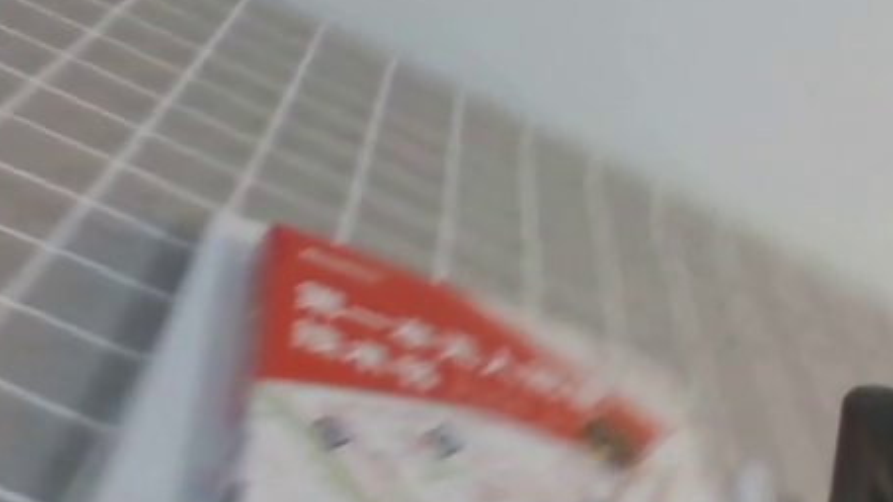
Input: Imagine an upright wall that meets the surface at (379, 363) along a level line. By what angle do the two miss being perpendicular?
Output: 2°
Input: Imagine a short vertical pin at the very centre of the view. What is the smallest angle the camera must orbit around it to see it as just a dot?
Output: 66°
